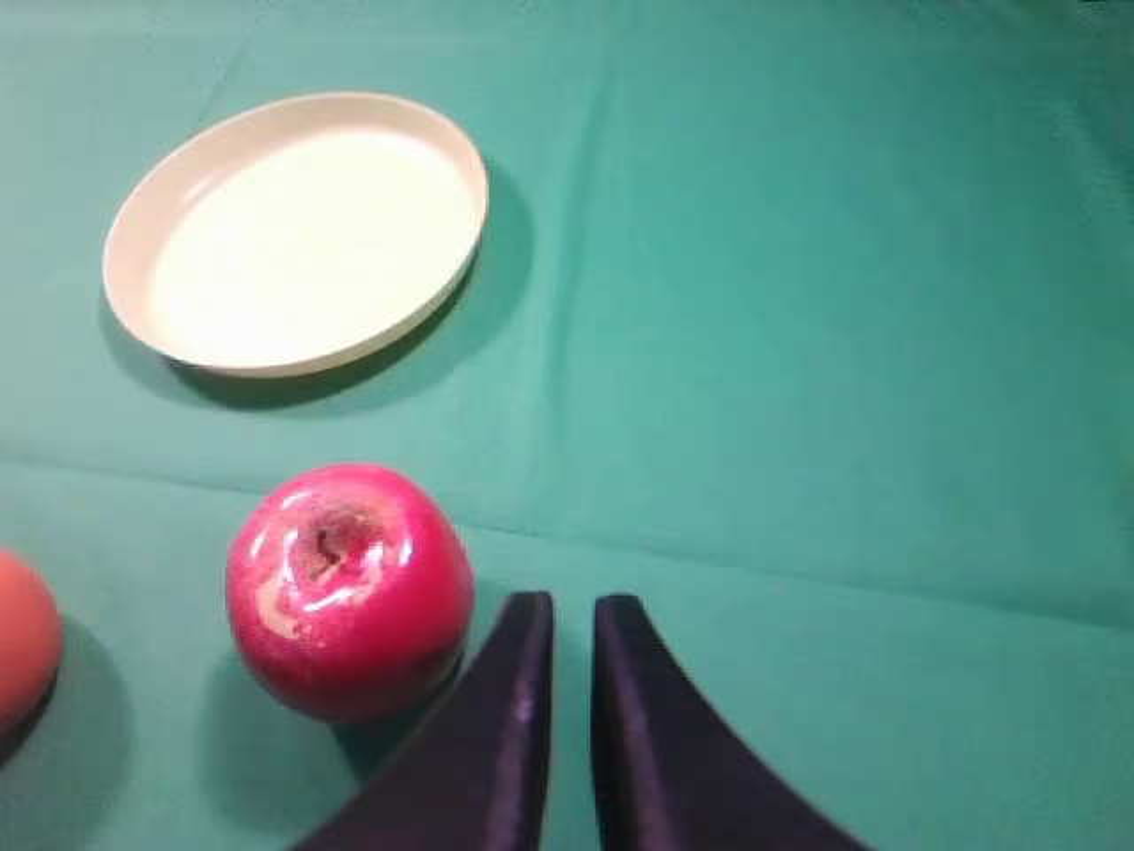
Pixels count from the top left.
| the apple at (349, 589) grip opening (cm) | 7 |
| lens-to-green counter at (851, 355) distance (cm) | 37 |
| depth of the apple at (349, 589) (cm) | 25 |
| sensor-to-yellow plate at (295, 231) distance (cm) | 44 |
